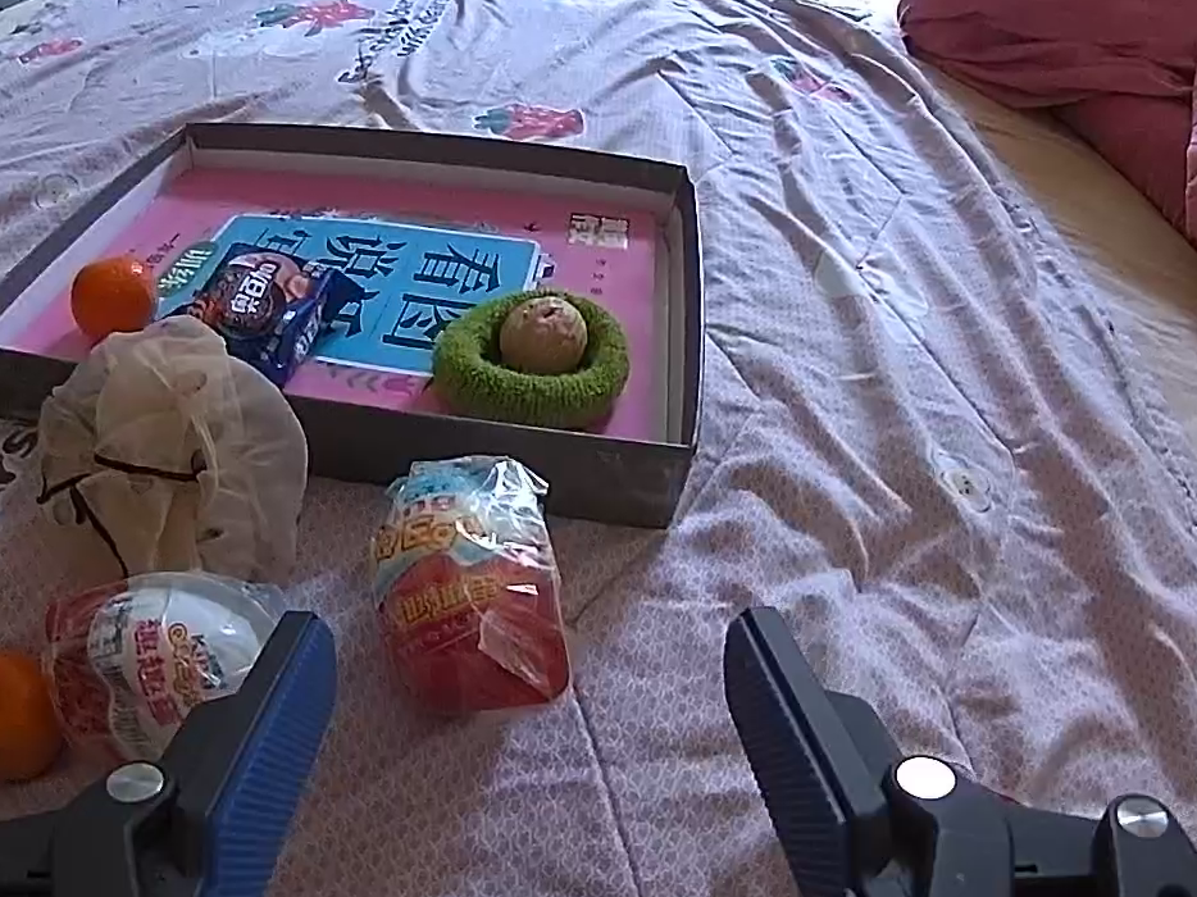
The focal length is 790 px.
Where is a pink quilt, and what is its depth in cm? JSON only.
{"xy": [1045, 30], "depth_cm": 62.5}
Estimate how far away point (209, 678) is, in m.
0.162
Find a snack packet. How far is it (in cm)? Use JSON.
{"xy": [462, 551], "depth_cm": 19.1}
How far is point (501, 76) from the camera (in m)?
0.558
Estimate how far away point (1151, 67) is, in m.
0.554
